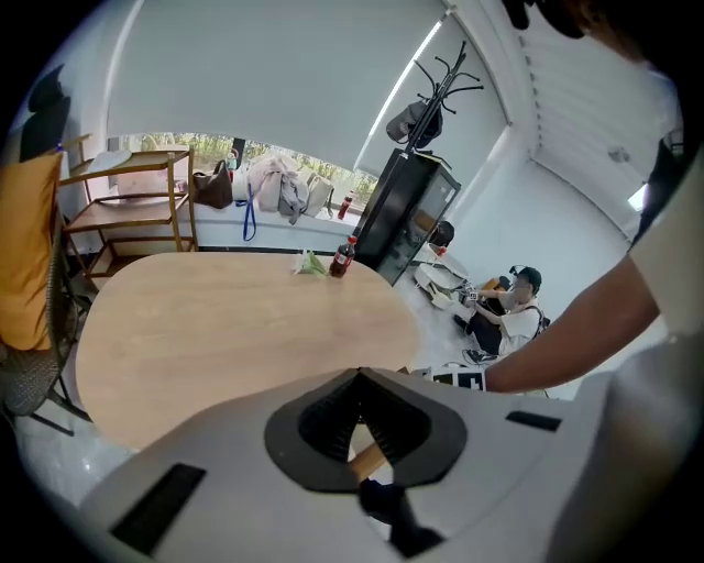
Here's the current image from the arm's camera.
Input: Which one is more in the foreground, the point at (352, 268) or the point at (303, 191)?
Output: point at (352, 268)
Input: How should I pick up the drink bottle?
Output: Grip it gently around the middle and keep it upright so it doesn't tip or get shaken.
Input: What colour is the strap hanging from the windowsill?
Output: The strap is blue.
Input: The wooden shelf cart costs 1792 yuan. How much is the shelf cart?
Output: The shelf cart costs 1792 yuan.
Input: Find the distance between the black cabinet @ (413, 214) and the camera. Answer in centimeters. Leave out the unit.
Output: 97.4
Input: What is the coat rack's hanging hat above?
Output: The hat hangs above the dark cabinet.
